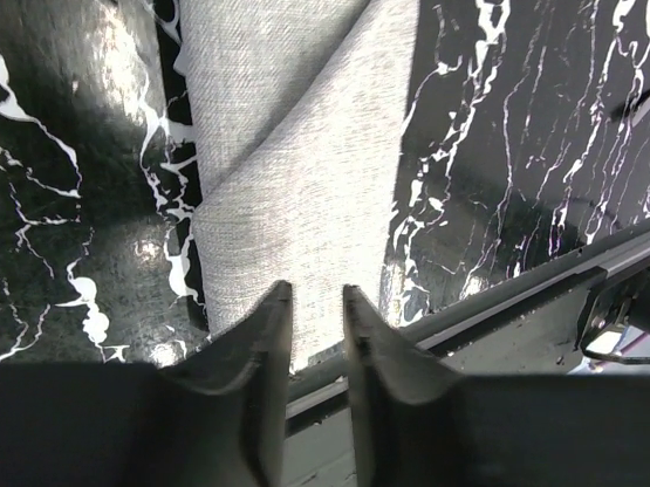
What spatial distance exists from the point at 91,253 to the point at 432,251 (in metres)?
0.179

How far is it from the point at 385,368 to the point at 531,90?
234mm

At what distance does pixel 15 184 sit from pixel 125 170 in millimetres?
31

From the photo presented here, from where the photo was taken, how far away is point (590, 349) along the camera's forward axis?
0.480 meters

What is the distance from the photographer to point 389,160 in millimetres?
183

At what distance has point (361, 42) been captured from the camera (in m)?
0.145

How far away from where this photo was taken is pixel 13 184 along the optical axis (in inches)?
5.23

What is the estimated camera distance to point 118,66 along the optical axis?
13.6 centimetres

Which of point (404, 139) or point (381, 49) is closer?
point (381, 49)

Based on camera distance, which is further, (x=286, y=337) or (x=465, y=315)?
(x=465, y=315)

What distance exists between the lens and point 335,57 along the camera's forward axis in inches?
5.77

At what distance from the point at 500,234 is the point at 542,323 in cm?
14.2

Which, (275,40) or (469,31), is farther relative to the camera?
(469,31)

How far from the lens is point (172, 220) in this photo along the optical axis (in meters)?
0.166

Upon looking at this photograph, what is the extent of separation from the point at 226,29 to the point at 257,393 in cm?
10.7

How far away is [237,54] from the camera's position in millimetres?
135

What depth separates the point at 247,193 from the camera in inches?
5.84

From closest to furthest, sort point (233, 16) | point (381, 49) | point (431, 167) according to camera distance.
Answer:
point (233, 16) < point (381, 49) < point (431, 167)

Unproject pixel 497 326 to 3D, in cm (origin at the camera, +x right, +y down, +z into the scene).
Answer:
(13.4, 6.4, 35.4)

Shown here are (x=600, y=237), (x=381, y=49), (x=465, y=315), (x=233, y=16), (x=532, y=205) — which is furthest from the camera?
(x=600, y=237)

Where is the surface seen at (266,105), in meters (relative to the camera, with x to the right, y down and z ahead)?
(-0.019, -0.045, 0.147)

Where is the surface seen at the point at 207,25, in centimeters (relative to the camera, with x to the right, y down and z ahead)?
(-3.3, -6.2, 12.8)

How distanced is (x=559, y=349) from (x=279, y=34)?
41.3cm
